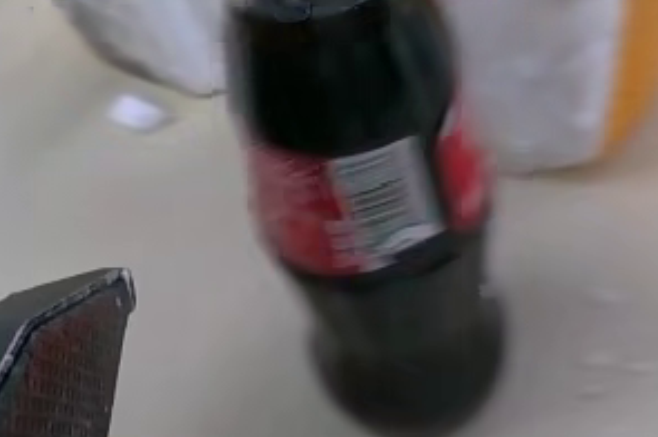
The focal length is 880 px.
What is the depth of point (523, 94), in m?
0.254
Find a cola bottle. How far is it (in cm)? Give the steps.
Pixel: (371, 195)
Opposite edges: (229, 97), (452, 51)
Apparent size = √((452 − 229)² + (97 − 51)²) = 228 px
Real size ≈ 4.5 cm
Distance = focal length × real size / apparent size = 880 × 4.5 / 228 = 17.4 cm
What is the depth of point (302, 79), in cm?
16.1
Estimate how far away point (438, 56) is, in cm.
17.0
